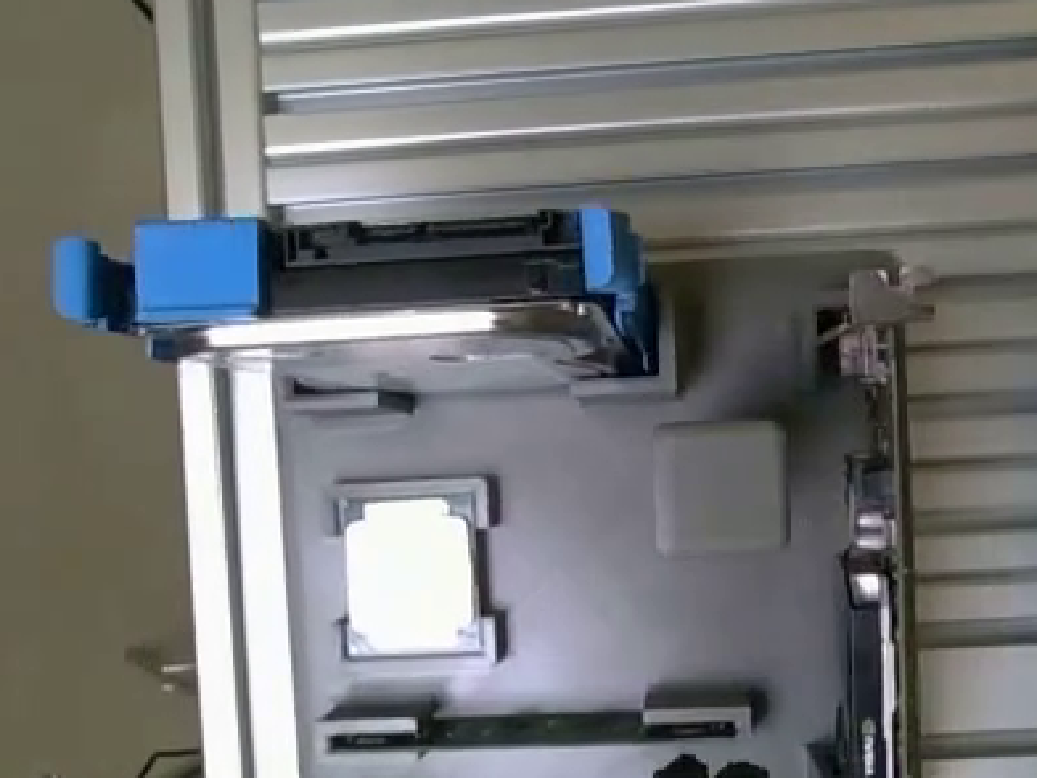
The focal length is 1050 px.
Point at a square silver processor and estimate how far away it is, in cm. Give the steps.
Position in the image: (411, 533)
Edges: (410, 483), (422, 662)
Size in pixels = sqrt((422 - 410)^2 + (662 - 483)^2) = 179 px
Actual size: about 6.1 cm
Distance from the camera = focal length * actual size / size in pixels = 1050 * 6.1 / 179 = 35.8 cm
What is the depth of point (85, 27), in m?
1.247
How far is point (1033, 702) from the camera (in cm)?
35.8
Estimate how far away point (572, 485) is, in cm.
35.8
